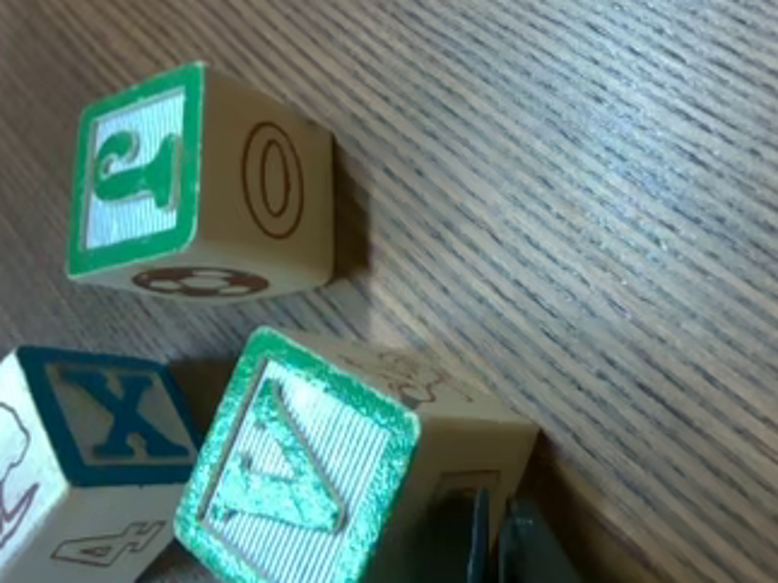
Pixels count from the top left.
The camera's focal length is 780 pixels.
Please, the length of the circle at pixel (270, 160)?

About 0.018 meters.

